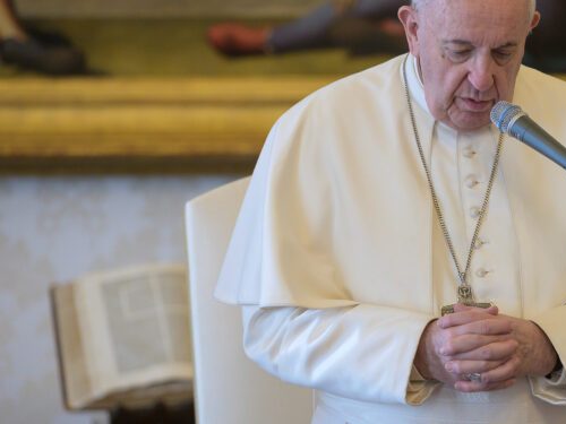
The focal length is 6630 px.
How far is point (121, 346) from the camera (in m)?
8.750
